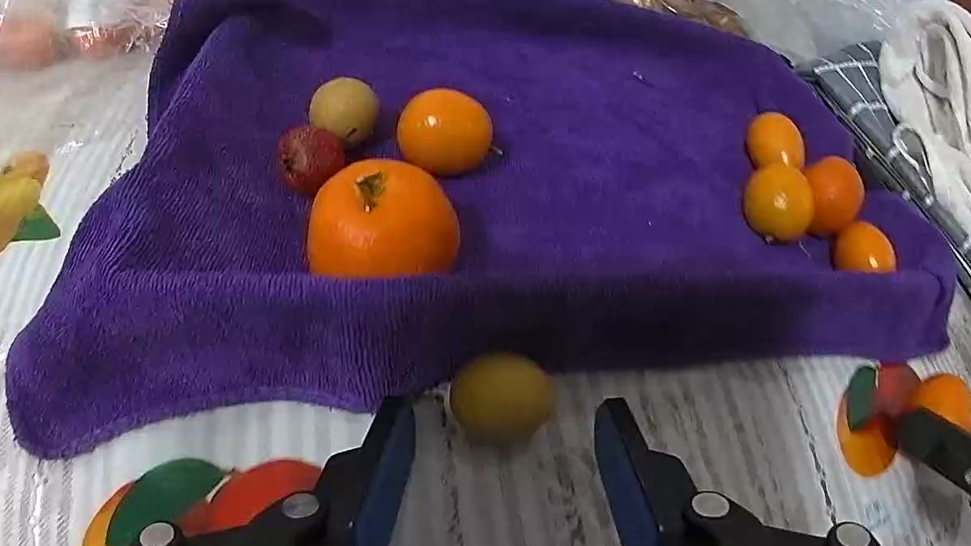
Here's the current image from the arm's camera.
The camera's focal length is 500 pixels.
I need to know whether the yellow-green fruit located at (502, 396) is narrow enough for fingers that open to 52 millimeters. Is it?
yes
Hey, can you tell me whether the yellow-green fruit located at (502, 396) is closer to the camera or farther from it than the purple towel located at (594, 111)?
closer
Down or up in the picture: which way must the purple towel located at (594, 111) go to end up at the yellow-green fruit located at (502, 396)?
down
